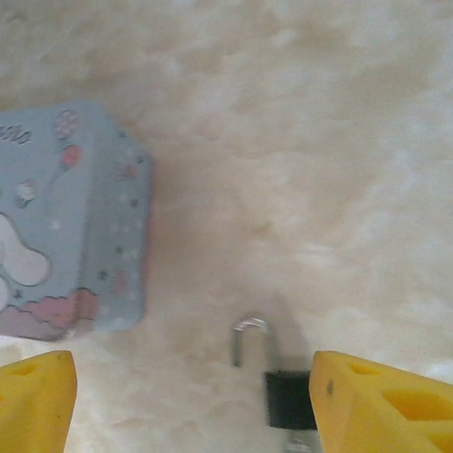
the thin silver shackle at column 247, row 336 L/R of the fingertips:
right
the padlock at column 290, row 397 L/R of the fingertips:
right
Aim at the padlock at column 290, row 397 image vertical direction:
down
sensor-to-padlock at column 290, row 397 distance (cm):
19.5
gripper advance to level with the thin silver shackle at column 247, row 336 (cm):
10.3
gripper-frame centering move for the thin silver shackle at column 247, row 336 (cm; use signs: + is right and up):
[3.4, -8.1]
